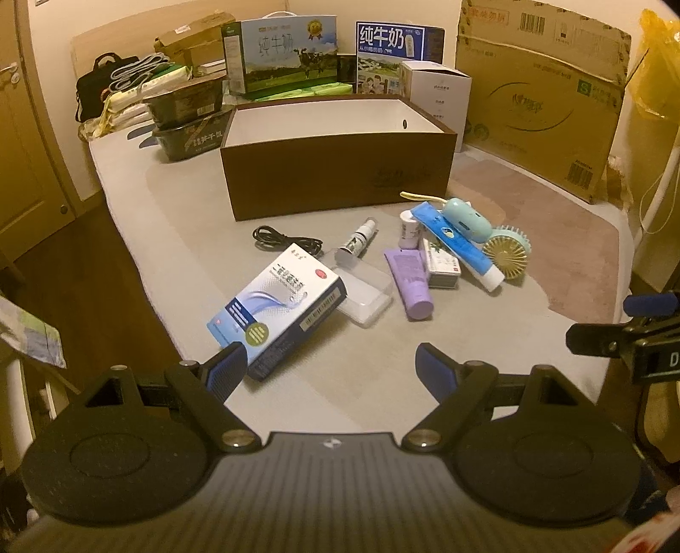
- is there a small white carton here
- yep
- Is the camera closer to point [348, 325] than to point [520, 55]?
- yep
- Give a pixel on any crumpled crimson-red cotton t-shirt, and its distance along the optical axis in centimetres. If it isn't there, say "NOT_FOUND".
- NOT_FOUND
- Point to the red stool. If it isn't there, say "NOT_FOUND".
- NOT_FOUND
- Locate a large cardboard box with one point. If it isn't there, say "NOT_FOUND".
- [544, 98]
